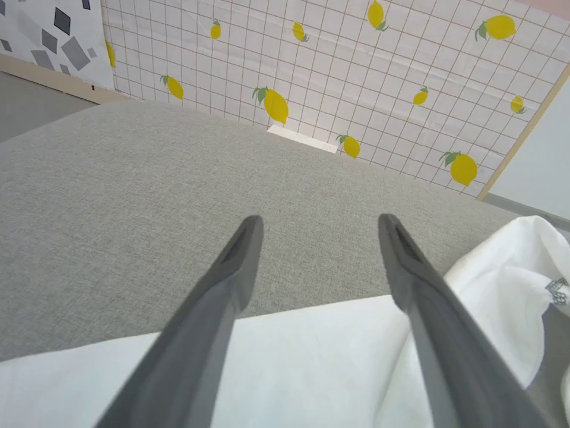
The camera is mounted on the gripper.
### If you measured straight from the lemon-print partition at pixel 346,72 to the point at 131,277 with a ruler, what would you get? Roughly is fine.
The distance is about 30 inches.

### I want the one farther from the camera, the point at 139,137 or the lemon-print partition at pixel 346,72.
Looks like the lemon-print partition at pixel 346,72.

### From where this photo was taken, how far away is the point at 281,364? Roughly is fine.
Its depth is about 7 inches.

